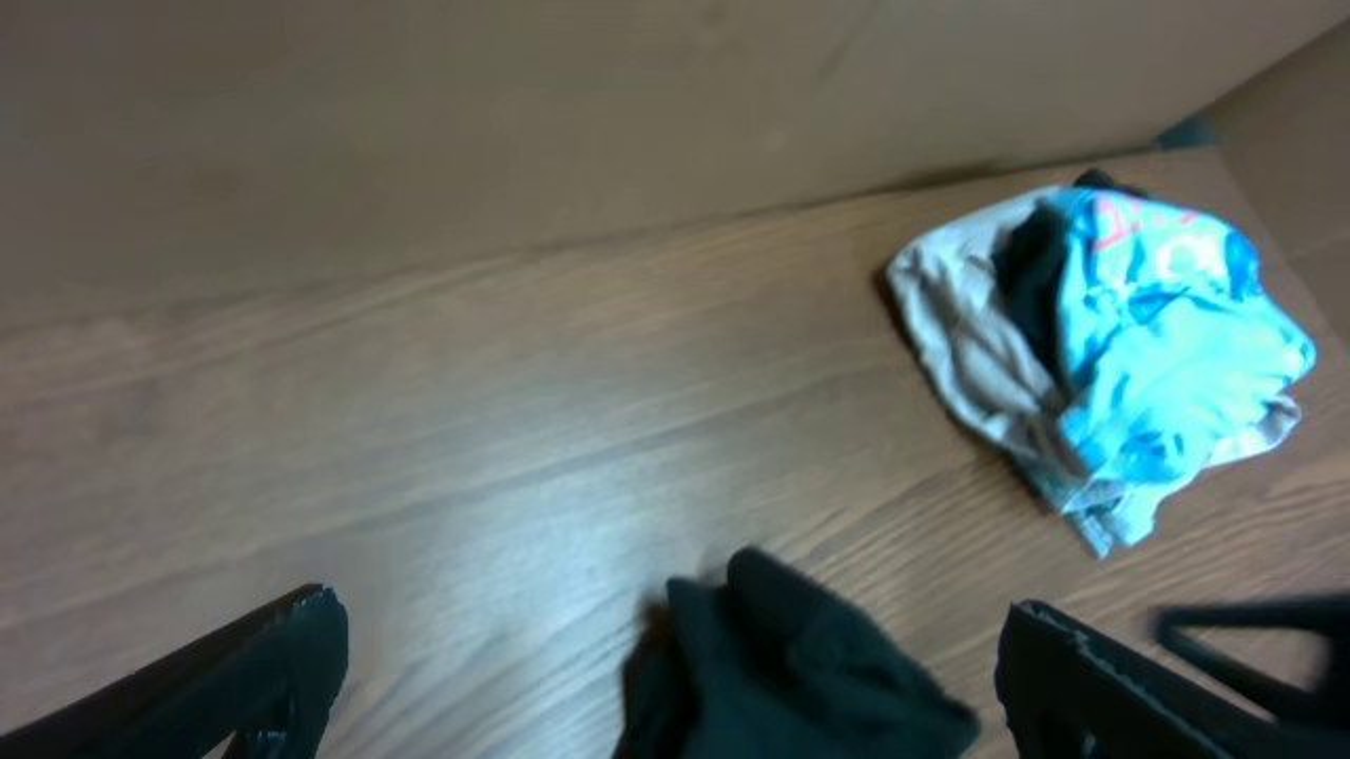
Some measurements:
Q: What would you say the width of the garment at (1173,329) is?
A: 24.9 cm.
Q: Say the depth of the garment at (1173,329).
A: 48.3 cm.
